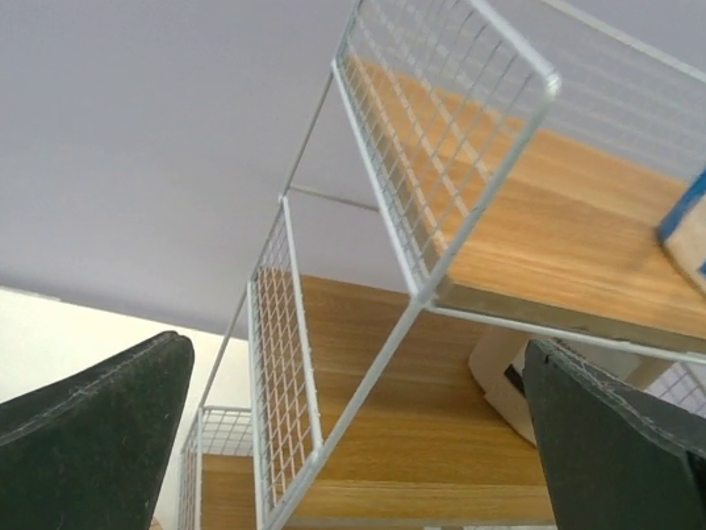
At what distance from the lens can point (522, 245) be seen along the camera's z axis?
0.223 meters

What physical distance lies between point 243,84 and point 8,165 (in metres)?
0.233

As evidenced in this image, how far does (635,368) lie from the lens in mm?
335

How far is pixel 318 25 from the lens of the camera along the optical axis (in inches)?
18.94

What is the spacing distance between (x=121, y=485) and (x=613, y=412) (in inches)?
3.64

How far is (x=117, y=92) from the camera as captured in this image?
501 millimetres

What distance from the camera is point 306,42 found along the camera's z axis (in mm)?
488

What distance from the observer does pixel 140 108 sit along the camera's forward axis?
512 mm

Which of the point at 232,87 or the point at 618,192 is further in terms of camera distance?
the point at 232,87

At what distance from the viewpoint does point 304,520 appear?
28.5 centimetres

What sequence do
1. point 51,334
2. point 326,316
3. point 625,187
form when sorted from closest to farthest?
point 625,187 < point 326,316 < point 51,334

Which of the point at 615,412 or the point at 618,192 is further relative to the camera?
the point at 618,192

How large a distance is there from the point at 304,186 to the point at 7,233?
30.3cm

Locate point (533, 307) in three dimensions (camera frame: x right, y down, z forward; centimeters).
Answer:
(6.3, 1.5, 19.7)

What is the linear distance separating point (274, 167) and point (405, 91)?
0.893 feet

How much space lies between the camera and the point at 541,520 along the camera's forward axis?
33.6 cm

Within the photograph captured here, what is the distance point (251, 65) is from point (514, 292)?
0.379 m

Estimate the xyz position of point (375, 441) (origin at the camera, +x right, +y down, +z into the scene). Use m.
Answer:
(0.014, 0.105, 0.334)

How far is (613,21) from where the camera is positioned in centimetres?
48.5

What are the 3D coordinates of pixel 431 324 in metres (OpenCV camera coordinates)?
(0.062, 0.046, 0.440)

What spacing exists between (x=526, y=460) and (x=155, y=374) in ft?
1.004

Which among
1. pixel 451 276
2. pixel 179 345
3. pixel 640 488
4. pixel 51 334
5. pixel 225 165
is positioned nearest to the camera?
pixel 640 488

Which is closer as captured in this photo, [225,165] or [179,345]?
[179,345]
